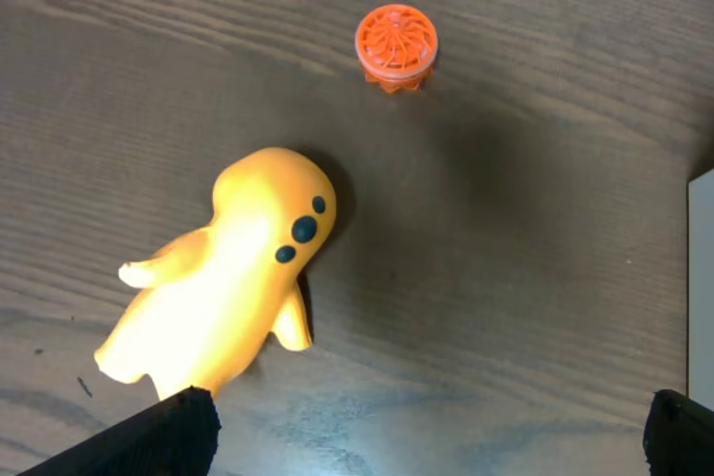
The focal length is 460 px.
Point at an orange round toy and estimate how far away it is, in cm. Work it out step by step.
Pixel: (395, 32)
Endpoints: (356, 48), (437, 48)
Size in pixels = 437 - 356 = 81 px
Actual size ≈ 5.1 cm
Depth = focal length · actual size / size in pixels = 460 · 5.1 / 81 = 29.0 cm
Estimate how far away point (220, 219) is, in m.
0.217
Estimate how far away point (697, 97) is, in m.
0.315
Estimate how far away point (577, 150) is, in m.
0.301
